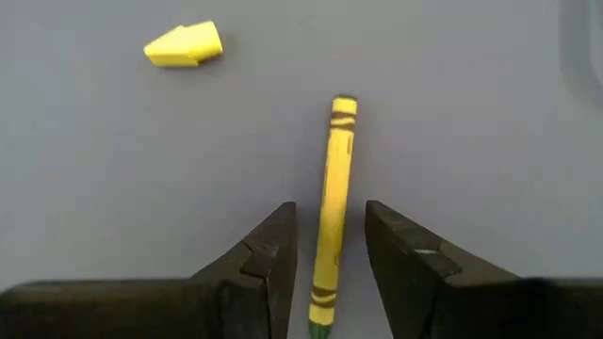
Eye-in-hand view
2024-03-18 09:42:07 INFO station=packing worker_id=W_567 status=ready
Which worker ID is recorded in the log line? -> The recorded worker ID is W_567.
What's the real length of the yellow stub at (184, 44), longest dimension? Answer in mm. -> around 26 millimetres
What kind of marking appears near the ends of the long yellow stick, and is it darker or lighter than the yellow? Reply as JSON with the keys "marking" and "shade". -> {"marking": "bands", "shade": "darker"}
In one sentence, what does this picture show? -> A long yellow crayon-like stick with a green tip lies on a grey surface between two black gripper fingers, with a short yellow piece at the upper left.
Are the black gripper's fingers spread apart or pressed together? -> Spread apart
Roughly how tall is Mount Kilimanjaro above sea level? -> About 5,895 metres
